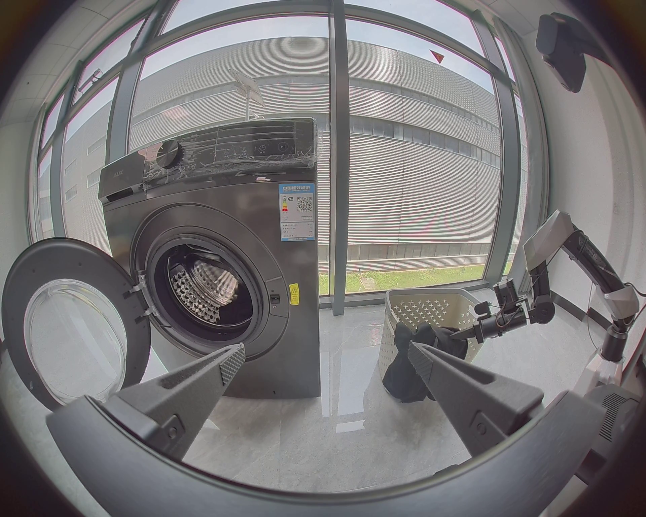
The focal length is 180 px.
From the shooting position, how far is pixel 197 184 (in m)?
0.277

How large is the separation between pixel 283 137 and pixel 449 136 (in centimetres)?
123.8

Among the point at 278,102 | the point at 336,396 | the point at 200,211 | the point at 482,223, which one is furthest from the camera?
the point at 482,223

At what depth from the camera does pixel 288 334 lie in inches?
16.44

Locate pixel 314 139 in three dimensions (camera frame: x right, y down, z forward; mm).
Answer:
(-15, -213, 277)

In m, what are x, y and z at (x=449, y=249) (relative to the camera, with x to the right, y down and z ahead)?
(0.972, -0.063, 1.159)

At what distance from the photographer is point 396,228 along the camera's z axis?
1.043 metres

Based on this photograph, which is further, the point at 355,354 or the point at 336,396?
the point at 355,354

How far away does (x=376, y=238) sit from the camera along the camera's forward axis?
1055 mm

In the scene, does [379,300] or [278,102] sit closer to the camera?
[278,102]

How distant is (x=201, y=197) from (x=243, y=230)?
0.109 meters

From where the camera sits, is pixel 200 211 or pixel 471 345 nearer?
pixel 200 211

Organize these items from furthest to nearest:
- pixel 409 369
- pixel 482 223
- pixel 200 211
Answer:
pixel 482 223 > pixel 409 369 > pixel 200 211

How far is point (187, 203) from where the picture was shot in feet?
0.951

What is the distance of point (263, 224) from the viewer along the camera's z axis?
322 mm

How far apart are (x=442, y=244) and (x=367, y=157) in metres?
0.825

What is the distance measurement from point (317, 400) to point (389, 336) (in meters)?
0.363

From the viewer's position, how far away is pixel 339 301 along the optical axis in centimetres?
101.4

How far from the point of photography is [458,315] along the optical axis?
615 millimetres

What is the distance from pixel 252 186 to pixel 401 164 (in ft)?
3.094

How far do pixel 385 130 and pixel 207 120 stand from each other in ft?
3.320

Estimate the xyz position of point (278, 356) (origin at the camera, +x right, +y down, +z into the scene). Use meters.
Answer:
(-0.125, 0.277, 0.443)

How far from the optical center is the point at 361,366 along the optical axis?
0.690 meters
